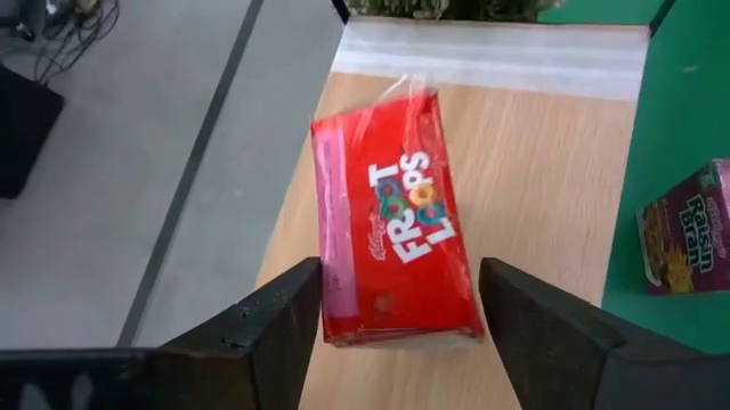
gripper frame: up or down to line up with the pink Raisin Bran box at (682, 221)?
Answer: down
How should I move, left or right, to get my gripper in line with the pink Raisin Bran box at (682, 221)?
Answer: right
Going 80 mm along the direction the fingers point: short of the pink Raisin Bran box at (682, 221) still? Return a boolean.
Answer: true
